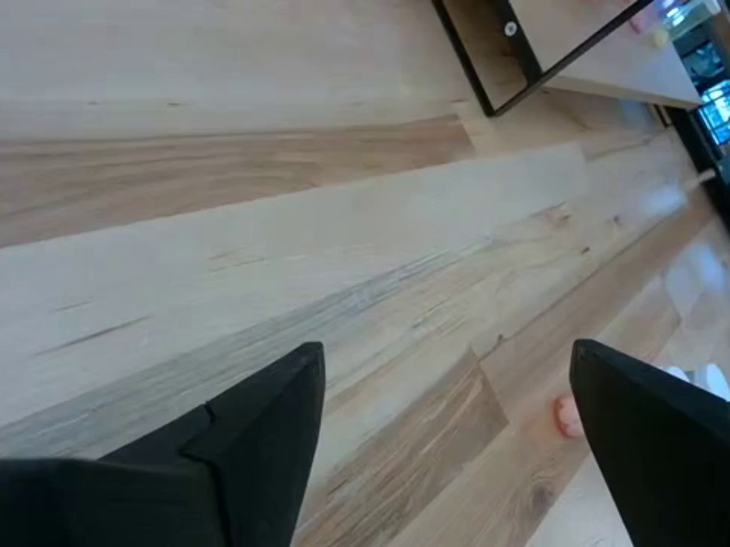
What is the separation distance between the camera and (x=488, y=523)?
0.200 meters

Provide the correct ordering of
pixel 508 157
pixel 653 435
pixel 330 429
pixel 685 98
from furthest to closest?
1. pixel 685 98
2. pixel 508 157
3. pixel 330 429
4. pixel 653 435

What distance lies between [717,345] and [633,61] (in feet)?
0.905

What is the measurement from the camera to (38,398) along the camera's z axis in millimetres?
130

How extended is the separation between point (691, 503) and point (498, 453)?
0.163 m

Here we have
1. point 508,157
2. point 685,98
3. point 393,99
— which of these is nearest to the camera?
point 393,99

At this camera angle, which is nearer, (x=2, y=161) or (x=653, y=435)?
(x=653, y=435)

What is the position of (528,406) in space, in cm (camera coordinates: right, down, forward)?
(8.3, 6.7, 24.3)

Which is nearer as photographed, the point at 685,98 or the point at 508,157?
the point at 508,157

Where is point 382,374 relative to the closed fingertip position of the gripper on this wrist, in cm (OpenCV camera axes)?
(-1.1, 2.0, 8.8)

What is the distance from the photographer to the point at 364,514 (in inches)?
6.68

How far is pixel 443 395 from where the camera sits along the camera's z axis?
211 mm

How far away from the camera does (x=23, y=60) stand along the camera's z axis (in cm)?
15.9

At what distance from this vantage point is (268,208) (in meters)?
0.193

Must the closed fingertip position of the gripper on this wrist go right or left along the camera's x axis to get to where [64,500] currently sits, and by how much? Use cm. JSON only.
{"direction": "left", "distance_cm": 4.2}

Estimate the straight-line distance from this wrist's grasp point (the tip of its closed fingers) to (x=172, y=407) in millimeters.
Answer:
86

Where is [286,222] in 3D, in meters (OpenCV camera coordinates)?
(-0.030, -0.020, 0.196)

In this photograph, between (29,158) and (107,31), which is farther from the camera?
(107,31)

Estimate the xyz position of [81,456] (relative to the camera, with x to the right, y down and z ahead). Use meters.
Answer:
(-0.072, 0.047, 0.131)

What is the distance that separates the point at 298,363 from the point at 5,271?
0.310 ft

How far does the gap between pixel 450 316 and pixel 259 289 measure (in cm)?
9.6

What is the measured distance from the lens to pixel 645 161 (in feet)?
1.622

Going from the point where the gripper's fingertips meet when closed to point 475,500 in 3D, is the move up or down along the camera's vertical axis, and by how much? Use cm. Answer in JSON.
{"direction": "down", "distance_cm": 7.4}

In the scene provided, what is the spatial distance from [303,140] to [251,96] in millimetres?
27

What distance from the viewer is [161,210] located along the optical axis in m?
0.168

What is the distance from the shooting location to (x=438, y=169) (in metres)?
0.269

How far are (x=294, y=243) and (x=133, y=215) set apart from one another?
0.057 m
